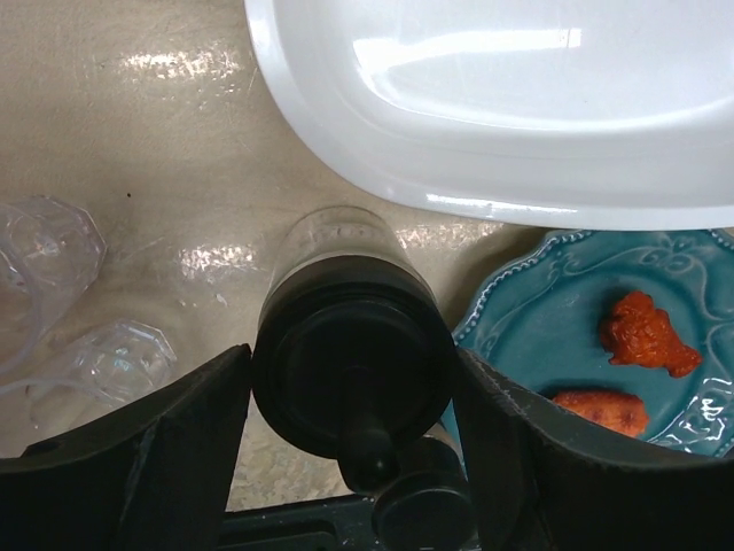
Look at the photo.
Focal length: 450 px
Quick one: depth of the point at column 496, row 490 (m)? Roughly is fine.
Maybe 0.10 m.
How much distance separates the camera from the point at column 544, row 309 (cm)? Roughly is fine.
I'd say 24 cm.
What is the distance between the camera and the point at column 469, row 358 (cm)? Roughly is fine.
The depth is 13 cm.
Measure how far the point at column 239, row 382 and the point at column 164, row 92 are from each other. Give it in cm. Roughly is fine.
roughly 14 cm
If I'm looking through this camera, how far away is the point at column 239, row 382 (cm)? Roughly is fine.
13 cm or so.
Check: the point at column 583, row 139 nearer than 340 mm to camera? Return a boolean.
True
